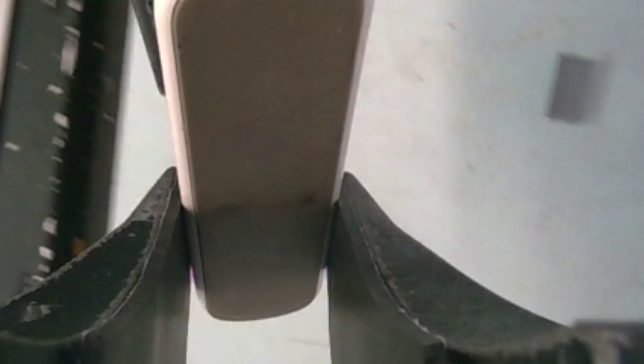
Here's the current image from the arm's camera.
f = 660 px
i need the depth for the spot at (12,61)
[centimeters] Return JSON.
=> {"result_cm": 33.9}
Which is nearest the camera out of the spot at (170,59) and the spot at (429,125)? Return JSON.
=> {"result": "spot at (170,59)"}
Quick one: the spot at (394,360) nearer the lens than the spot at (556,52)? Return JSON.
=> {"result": true}
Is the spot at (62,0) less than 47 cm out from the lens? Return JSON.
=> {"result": true}
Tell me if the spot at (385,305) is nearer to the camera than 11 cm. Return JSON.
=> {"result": true}
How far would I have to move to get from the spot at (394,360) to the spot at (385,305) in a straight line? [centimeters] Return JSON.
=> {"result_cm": 0.7}
